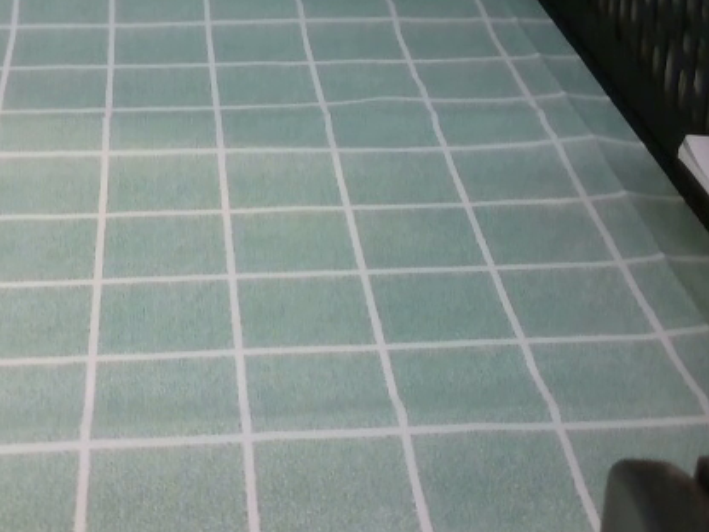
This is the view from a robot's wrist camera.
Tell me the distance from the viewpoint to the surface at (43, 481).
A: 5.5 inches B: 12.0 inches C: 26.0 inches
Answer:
B
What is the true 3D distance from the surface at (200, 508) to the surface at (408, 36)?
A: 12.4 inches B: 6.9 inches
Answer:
A
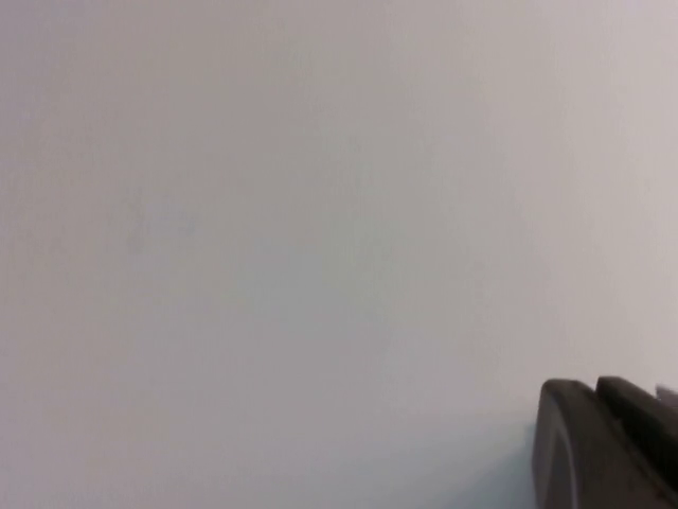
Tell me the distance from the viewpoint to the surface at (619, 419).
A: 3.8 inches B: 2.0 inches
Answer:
A
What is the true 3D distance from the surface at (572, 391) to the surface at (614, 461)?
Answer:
0.9 inches
